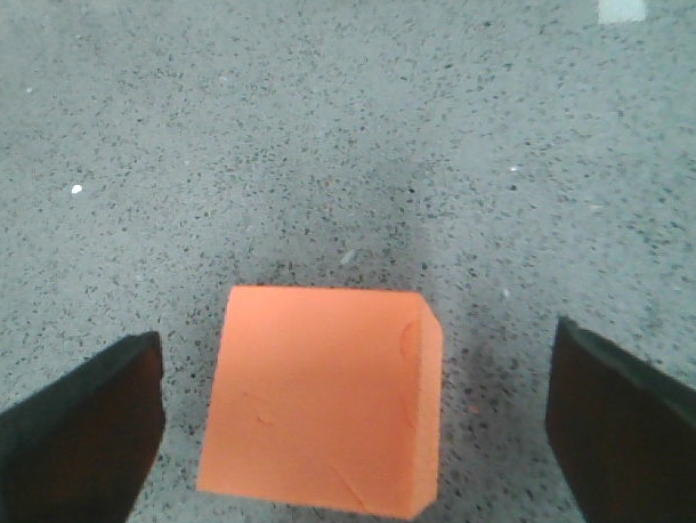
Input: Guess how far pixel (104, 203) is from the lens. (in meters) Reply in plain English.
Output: The estimated depth of pixel (104, 203) from the camera is 0.276 meters.
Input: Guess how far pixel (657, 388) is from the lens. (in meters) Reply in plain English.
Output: The estimated depth of pixel (657, 388) from the camera is 0.076 meters.
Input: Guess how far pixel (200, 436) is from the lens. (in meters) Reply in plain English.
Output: The estimated depth of pixel (200, 436) from the camera is 0.228 meters.
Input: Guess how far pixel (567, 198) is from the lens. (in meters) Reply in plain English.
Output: The estimated depth of pixel (567, 198) from the camera is 0.221 meters.
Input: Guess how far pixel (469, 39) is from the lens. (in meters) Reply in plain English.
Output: The estimated depth of pixel (469, 39) from the camera is 0.254 meters.
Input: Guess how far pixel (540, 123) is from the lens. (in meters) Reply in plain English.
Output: The estimated depth of pixel (540, 123) from the camera is 0.234 meters.
